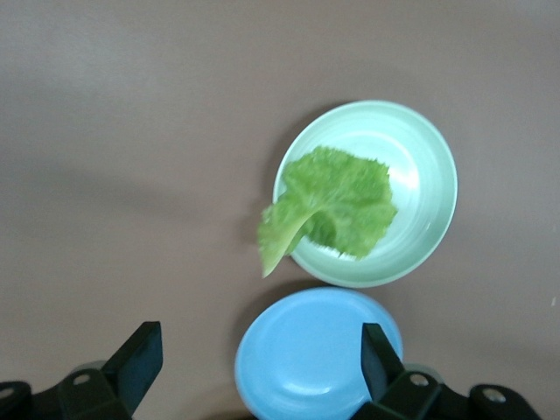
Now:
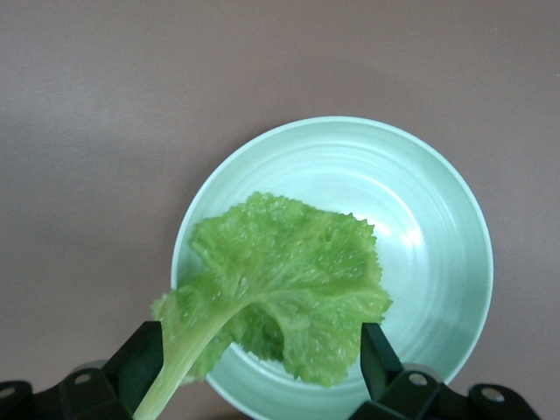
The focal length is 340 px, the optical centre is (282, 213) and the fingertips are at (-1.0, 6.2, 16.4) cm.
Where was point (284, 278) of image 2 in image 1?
[336, 197]
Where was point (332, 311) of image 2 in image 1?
[362, 217]
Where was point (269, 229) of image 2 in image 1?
[326, 168]
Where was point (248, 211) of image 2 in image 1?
[314, 157]
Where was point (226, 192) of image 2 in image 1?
[302, 146]
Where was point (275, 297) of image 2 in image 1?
[332, 208]
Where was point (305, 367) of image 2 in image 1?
[347, 248]
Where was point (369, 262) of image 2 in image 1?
[385, 189]
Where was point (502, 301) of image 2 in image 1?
[461, 212]
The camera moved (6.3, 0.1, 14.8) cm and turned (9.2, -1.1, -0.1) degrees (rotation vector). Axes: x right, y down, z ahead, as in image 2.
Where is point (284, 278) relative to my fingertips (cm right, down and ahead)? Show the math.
Same point in image 1: (336, 197)
Lens distortion: small
With the camera's turn undone = (336, 197) rotated by (-9.2, 1.1, 0.1) degrees = (343, 252)
Disparity in x = 343 - 284 = 59 px
Pixels from centre = 343 - 282 = 61 px
Depth = (focal length * move right - pixels from centre * move ahead) / disparity = (340 * 6.3 - 61 * 14.8) / 59 = (2142 - 902.8) / 59 = 1239.2 / 59 = 21.0 cm
Right of the camera = (x - centre x) * depth / focal length = (284 - 282) * 21.0 / 340 = 0.1 cm
Down from the camera = (y - centre y) * depth / focal length = (278 - 213) * 21.0 / 340 = 4.0 cm
Offset = (right, down, depth) - fingertips = (0.1, 4.0, 21.0) - (-1.0, 6.2, 16.4) = (1.1, -2.2, 4.6) cm
Between the fingers? no
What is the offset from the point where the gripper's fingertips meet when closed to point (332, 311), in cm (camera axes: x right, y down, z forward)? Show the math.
Same point in image 1: (362, 217)
Lens distortion: small
With the camera's turn undone = (362, 217) rotated by (-9.2, 1.1, 0.1) degrees = (370, 272)
Disparity in y = 272 - 311 = -39 px
Pixels from centre = 272 - 213 = 59 px
Depth = (focal length * move down - pixels from centre * move ahead) / disparity = (340 * 0.1 - 59 * 14.8) / (-39) = (34 - 873.2) / (-39) = -839.2 / (-39) = 21.5 cm
Right of the camera = (x - centre x) * depth / focal length = (332 - 282) * 21.5 / 340 = 3.2 cm
Down from the camera = (y - centre y) * depth / focal length = (311 - 213) * 21.5 / 340 = 6.2 cm
Offset = (right, down, depth) - fingertips = (3.2, 6.2, 21.5) - (-1.0, 6.2, 16.4) = (4.2, 0.0, 5.1) cm
Between the fingers? no
